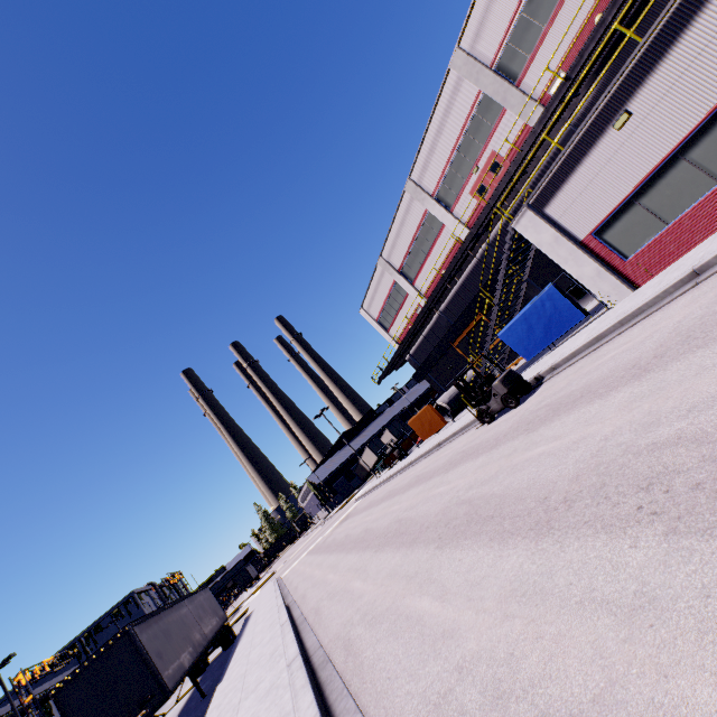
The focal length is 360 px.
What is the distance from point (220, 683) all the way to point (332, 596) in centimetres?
512

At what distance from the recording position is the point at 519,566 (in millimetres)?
4430

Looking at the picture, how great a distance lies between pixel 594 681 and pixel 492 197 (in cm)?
2108

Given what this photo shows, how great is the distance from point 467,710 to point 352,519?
25654 mm

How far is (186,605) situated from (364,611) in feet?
57.1

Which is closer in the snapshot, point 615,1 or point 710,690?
point 710,690

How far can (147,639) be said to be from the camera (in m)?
13.4

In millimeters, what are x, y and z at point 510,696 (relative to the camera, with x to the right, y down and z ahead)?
(1251, 2784, 2955)

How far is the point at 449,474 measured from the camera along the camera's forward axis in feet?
40.9

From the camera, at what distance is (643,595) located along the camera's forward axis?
9.09 feet

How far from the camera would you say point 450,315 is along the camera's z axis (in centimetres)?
3106

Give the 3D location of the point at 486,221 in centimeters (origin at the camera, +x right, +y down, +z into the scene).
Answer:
(796, -851, 2223)

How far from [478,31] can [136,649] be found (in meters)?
31.4

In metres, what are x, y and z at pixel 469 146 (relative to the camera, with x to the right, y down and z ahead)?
(6.95, -13.23, 22.34)

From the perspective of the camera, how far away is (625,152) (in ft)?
35.9

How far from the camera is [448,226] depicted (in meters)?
26.2

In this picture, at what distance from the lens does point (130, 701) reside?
39.5 feet

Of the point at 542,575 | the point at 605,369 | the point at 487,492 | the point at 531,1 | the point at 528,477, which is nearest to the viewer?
the point at 542,575

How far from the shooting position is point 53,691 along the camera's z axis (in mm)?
11820

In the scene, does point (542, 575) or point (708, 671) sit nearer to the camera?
point (708, 671)

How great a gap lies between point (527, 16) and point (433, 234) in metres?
13.0

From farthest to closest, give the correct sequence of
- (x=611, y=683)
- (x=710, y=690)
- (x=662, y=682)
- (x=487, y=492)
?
(x=487, y=492) → (x=611, y=683) → (x=662, y=682) → (x=710, y=690)
